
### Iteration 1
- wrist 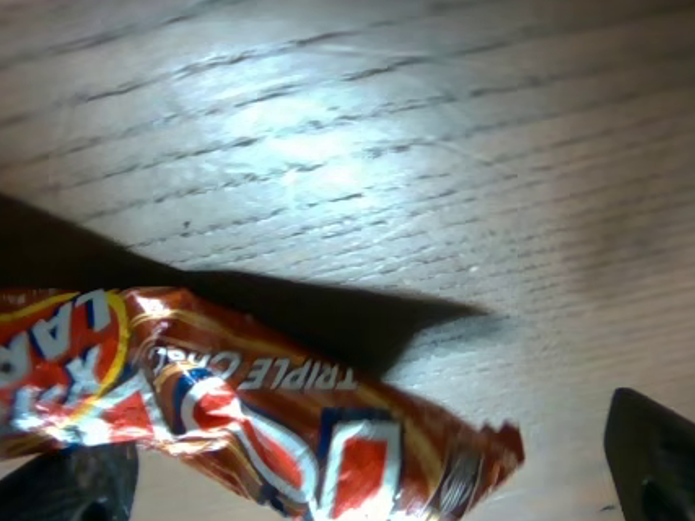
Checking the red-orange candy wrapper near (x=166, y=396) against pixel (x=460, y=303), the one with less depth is the red-orange candy wrapper near (x=166, y=396).
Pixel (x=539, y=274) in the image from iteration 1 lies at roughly 9 centimeters from the camera.

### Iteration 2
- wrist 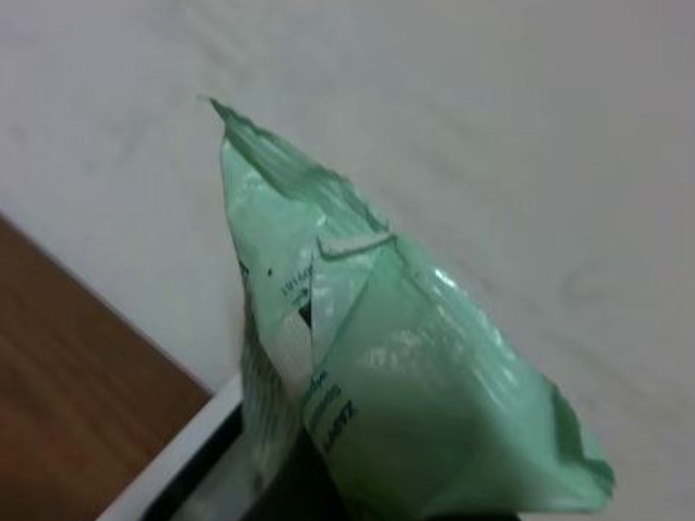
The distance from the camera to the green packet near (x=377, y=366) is 6 centimeters.
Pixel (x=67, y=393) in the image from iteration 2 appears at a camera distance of 22 centimeters.
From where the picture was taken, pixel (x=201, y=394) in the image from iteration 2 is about 25 centimeters away.

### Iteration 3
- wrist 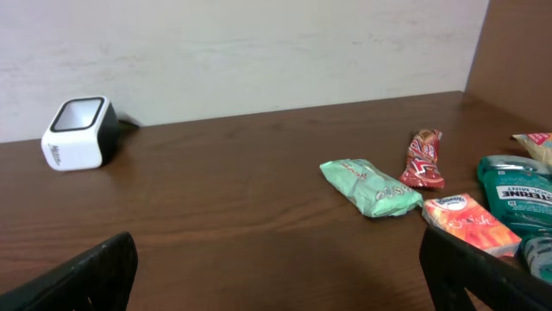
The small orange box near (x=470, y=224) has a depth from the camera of 28 centimeters.
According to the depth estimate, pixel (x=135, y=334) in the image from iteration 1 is 7 centimeters from the camera.
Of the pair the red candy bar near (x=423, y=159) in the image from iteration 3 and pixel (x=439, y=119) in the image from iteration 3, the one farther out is pixel (x=439, y=119) in the image from iteration 3.
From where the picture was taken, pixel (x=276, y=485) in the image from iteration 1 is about 7 centimeters away.
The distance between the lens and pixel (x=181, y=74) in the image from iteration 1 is 6 centimeters.
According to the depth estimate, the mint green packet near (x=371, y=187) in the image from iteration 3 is 33 centimeters from the camera.
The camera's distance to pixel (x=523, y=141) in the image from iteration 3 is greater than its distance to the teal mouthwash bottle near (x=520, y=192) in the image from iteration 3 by 8 centimeters.
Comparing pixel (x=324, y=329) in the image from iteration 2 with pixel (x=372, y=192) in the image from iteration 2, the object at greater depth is pixel (x=372, y=192) in the image from iteration 2.
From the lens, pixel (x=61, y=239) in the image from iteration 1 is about 7 centimeters away.
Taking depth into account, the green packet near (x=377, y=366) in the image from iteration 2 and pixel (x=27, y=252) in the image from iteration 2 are 26 centimeters apart.
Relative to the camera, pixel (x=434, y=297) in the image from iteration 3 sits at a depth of 9 centimeters.
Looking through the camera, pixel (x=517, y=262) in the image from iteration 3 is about 26 centimeters away.
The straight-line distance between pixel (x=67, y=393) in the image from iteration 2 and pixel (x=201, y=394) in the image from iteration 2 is 6 centimeters.
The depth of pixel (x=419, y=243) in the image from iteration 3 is 29 centimeters.
